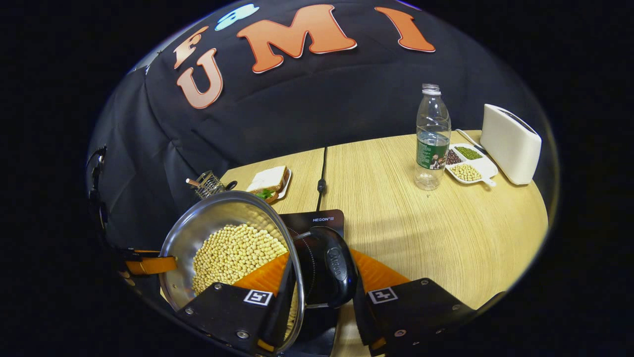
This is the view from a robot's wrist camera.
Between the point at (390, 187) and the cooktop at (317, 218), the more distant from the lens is the point at (390, 187).
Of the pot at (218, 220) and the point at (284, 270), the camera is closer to the point at (284, 270).
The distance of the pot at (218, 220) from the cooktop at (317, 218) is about 16.5 cm.
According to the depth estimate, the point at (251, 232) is 20.7 cm from the camera.
